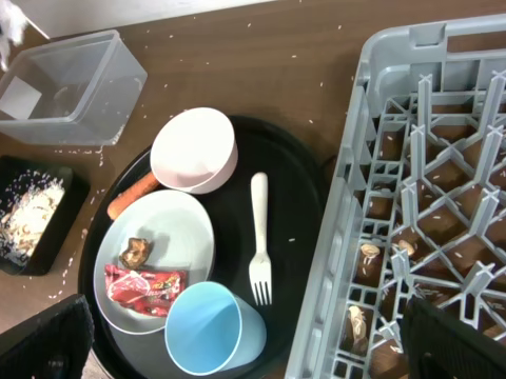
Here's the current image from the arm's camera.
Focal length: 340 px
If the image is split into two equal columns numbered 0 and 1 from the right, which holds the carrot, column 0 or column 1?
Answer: column 1
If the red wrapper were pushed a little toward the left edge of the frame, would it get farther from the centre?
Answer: yes
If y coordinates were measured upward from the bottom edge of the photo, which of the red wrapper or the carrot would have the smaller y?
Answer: the red wrapper
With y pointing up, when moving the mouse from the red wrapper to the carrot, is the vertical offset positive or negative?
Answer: positive
